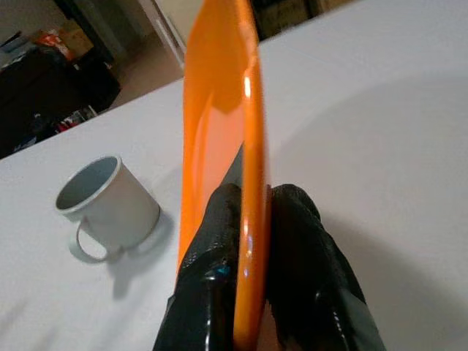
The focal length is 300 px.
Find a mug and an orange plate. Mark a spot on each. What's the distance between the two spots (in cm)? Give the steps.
Mug: pixel (103, 197), depth ≈ 28.4 cm
Orange plate: pixel (223, 100), depth ≈ 17.5 cm
Gap in the image plane ≈ 13.6 cm
Depth gap = 28.4 - 17.5 = 10.9 cm
Total distance = sqrt(gap in the image plane^2 + depth gap^2) = sqrt(13.6^2 + 10.9^2) = 17.4 cm
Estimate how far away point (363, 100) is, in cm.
33.4
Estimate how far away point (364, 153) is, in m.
0.279
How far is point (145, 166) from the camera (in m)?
0.439
